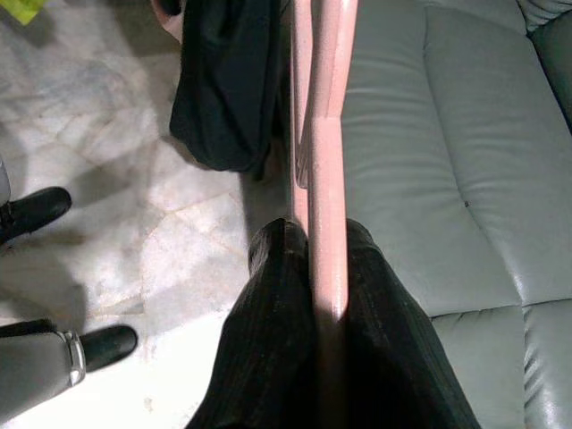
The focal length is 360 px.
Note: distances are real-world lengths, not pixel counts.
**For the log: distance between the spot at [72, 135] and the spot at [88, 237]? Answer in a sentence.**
The direct distance between the spot at [72, 135] and the spot at [88, 237] works out to 22.3 centimeters.

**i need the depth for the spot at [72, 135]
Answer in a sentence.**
The spot at [72, 135] is at a depth of 75.1 centimeters.

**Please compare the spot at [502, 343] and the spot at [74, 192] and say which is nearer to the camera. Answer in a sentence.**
In the depth comparison of the spot at [502, 343] and the spot at [74, 192], the closer one is the spot at [502, 343].

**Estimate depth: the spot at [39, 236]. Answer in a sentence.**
The estimated depth of the spot at [39, 236] from the camera is 67.4 centimeters.

